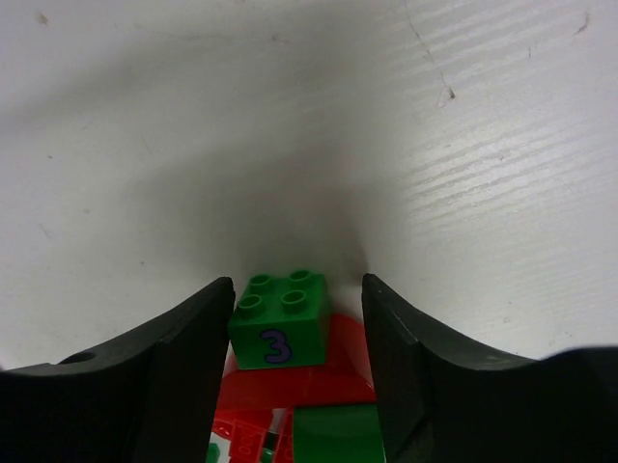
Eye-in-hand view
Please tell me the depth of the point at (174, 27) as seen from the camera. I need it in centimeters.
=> 11.1 cm.
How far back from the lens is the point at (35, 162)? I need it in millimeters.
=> 136 mm.
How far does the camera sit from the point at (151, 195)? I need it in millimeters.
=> 140 mm.
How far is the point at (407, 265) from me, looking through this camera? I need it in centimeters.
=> 14.9 cm.
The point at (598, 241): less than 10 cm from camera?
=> No.
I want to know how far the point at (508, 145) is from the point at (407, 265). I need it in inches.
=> 2.2 in.
